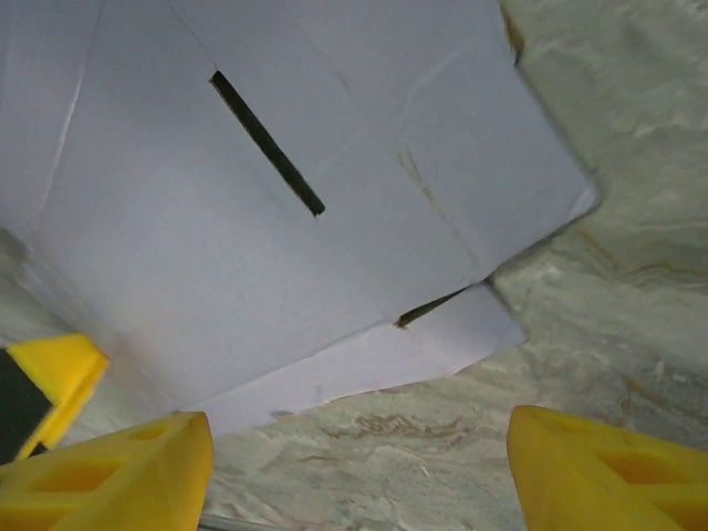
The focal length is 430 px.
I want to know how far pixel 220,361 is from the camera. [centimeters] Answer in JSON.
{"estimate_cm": 22.2}
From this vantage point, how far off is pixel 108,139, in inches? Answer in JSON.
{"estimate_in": 7.1}
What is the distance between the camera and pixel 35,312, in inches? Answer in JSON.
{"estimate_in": 12.6}
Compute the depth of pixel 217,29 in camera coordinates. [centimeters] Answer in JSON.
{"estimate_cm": 12.9}
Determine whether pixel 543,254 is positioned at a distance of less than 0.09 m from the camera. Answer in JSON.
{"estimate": false}
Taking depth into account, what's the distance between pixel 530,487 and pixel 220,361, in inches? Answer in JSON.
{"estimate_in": 6.8}
